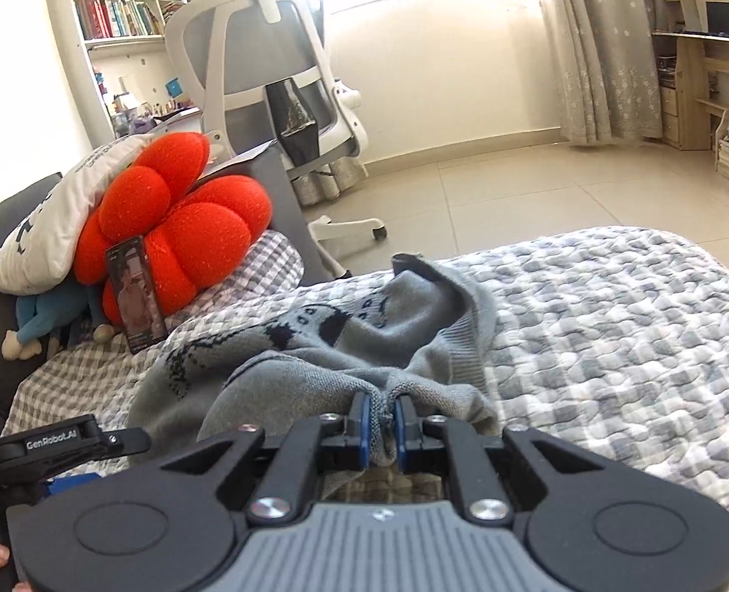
* **the point at (167, 65) minus the point at (300, 229) depth:** 0.68 m.
* **the point at (665, 427) camera range:** 0.16 m.
* **range the point at (351, 251) to the point at (672, 267):** 1.20 m.
